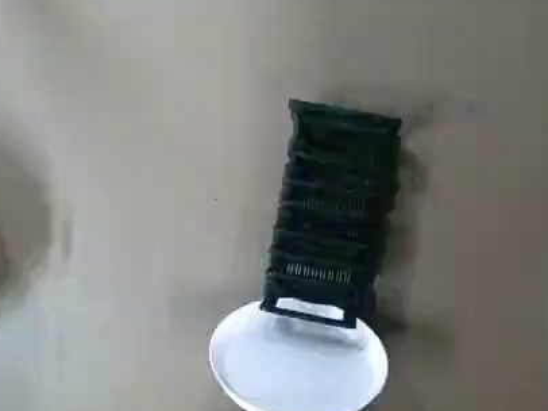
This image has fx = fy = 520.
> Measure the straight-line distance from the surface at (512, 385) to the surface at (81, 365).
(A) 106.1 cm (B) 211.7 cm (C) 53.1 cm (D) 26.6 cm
C
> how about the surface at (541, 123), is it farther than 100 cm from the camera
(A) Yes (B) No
B
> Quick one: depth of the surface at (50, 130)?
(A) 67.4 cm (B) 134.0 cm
A
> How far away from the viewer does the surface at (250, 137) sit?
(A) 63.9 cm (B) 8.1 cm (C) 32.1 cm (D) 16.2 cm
A
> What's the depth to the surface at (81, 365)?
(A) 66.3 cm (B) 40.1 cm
A
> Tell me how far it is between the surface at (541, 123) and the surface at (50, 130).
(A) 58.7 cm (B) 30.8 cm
A
